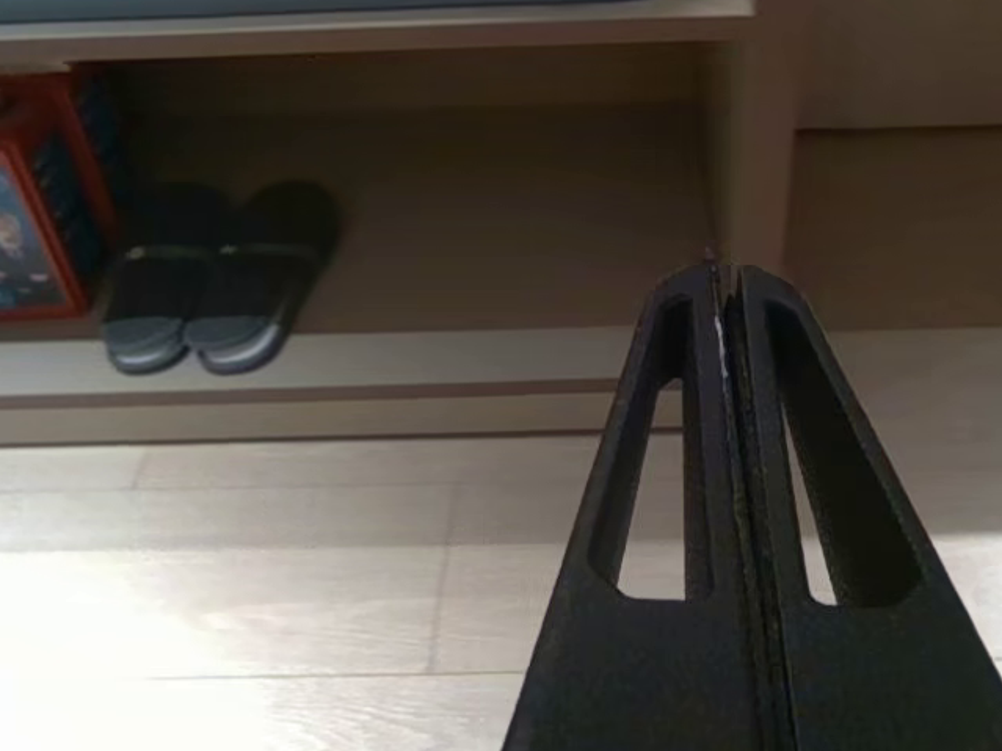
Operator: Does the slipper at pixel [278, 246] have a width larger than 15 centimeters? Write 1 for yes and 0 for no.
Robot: 0
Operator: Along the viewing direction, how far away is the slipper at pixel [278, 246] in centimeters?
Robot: approximately 104.5 centimeters
